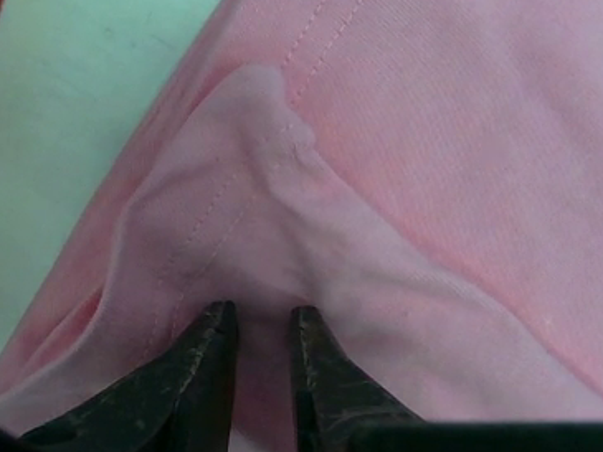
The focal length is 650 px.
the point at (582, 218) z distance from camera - 15 centimeters
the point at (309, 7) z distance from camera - 15 centimeters
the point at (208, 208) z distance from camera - 14 centimeters
